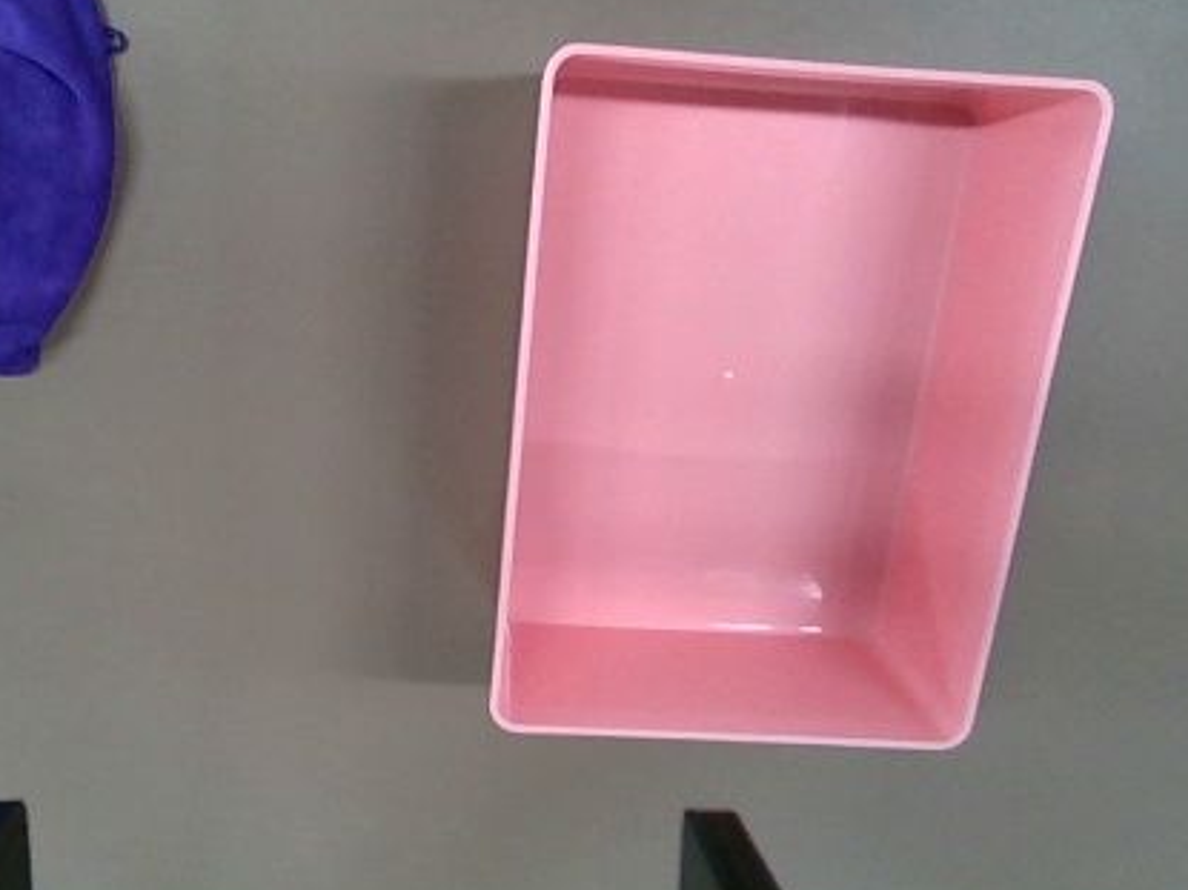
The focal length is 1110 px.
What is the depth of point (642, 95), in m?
0.549
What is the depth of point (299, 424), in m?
0.600
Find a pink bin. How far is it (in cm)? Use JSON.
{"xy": [805, 267], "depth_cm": 57.6}
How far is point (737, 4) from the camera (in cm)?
53.9
